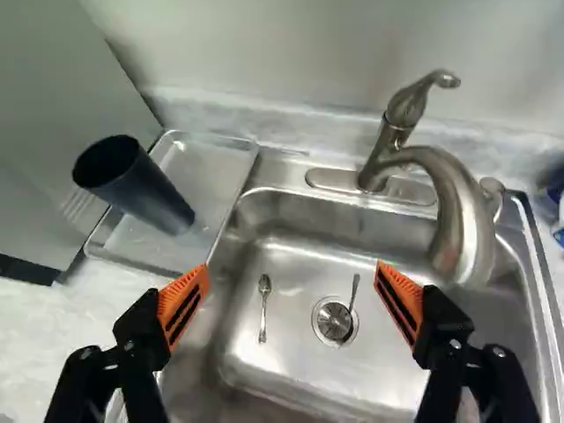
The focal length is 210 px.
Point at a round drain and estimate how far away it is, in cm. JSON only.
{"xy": [336, 325], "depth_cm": 50.8}
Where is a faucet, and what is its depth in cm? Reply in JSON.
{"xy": [461, 251], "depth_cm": 17.8}
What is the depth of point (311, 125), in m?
0.437
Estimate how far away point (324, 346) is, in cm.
48.9
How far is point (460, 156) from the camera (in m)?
0.416
